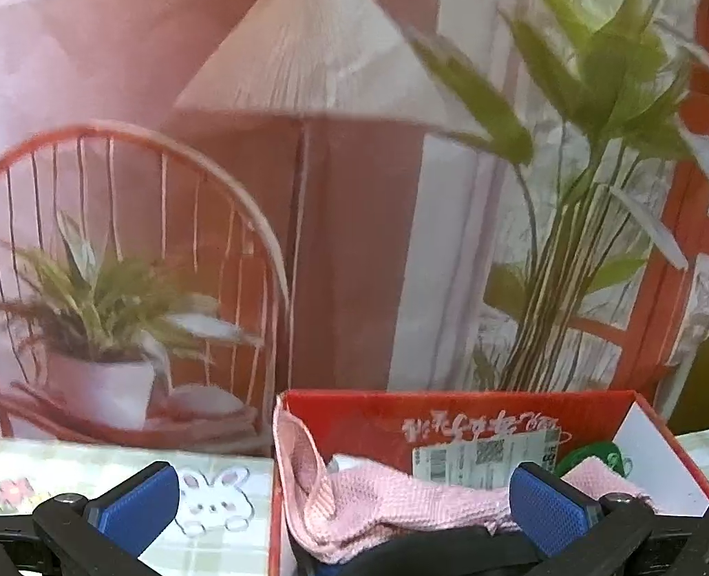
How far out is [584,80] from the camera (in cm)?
42.4

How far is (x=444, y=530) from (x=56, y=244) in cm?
44.5

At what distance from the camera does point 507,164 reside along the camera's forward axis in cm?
46.1

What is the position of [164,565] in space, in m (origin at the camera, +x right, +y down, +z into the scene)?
(-0.147, 0.212, 0.339)

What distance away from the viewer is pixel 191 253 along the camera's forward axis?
1.536 ft

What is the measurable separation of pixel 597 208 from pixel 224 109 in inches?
14.49

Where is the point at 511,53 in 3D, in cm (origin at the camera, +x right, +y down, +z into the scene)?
(13.9, -21.1, 41.2)

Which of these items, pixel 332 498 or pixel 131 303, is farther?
pixel 131 303

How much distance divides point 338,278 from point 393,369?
12.6 cm

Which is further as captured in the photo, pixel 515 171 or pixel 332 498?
pixel 515 171

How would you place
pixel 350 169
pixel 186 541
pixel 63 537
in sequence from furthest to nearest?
pixel 350 169
pixel 186 541
pixel 63 537

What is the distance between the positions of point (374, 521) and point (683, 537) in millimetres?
222

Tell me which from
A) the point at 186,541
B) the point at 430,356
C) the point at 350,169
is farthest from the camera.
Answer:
the point at 430,356

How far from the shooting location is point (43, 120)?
417mm

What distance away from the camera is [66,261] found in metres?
0.468

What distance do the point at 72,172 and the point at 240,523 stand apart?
359mm

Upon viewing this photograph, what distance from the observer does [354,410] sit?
36.7 cm

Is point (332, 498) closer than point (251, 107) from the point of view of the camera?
Yes

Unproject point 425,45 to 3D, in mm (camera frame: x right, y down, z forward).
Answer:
(61, -208, 406)

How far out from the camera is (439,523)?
287 millimetres

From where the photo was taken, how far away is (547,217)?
19.19 inches

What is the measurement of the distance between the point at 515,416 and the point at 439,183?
8.52 inches

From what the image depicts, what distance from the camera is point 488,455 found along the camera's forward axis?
39.2 centimetres
